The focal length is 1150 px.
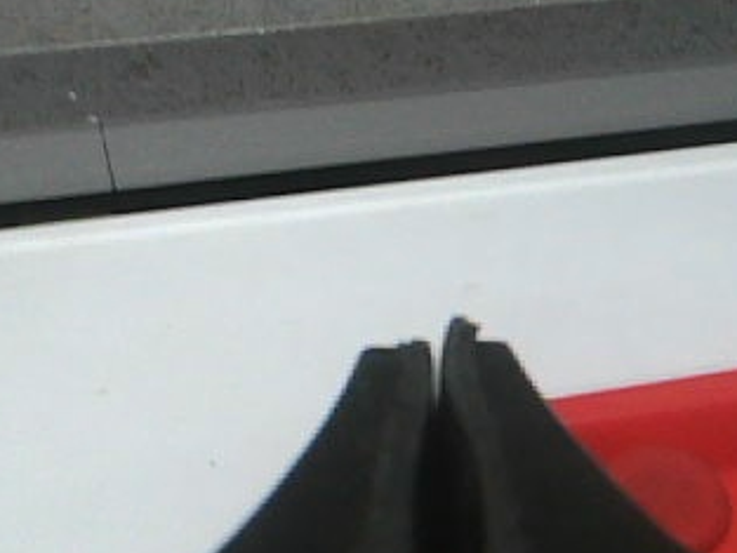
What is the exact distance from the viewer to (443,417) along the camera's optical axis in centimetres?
11.4

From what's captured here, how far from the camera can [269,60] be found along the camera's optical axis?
0.532 m

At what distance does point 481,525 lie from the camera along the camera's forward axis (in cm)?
8.9

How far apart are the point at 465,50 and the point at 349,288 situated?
4.95 inches

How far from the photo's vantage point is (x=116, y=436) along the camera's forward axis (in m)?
0.474

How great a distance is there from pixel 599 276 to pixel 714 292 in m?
0.052

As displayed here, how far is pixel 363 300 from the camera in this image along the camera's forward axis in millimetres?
526

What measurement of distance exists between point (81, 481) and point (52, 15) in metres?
0.217

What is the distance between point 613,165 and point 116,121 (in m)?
0.252

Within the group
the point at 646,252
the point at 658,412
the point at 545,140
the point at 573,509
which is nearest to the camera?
the point at 573,509

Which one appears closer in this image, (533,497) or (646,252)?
(533,497)

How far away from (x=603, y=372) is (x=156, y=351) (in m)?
0.190

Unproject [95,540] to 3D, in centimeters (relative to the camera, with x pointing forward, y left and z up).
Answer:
(43.7, 9.8, -9.4)

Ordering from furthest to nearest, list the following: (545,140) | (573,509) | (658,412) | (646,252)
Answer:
(545,140)
(646,252)
(658,412)
(573,509)

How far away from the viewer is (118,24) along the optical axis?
0.528m

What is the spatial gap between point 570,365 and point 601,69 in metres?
0.160

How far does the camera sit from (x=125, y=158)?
57.2 cm

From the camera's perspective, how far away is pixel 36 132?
1.799ft

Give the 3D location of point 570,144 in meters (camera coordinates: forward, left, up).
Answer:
(0.607, -0.108, 0.070)

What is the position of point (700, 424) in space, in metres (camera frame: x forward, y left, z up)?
(0.430, -0.123, -0.054)

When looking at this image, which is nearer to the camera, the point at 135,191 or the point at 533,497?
the point at 533,497

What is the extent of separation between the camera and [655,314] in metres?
0.509

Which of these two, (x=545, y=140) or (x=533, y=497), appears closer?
(x=533, y=497)
